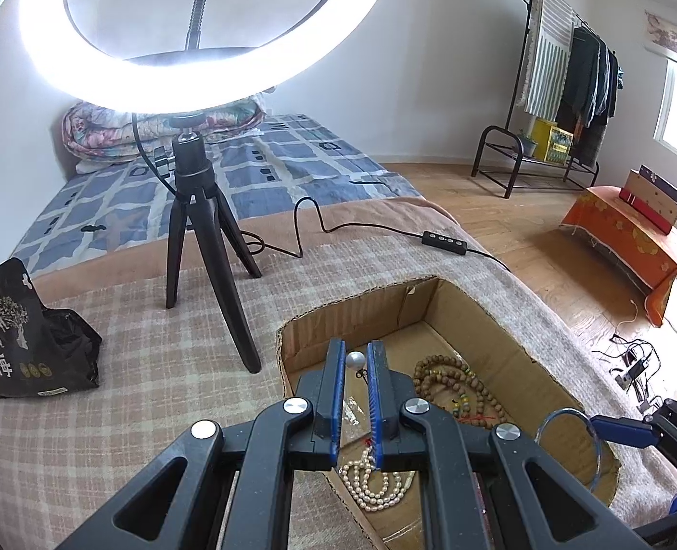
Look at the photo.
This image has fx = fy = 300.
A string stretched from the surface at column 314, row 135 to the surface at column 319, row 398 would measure 41.7 in.
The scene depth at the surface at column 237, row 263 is 14.6 in.
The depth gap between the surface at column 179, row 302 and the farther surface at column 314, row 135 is 26.8 in.
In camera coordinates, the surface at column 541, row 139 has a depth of 59.4 in.
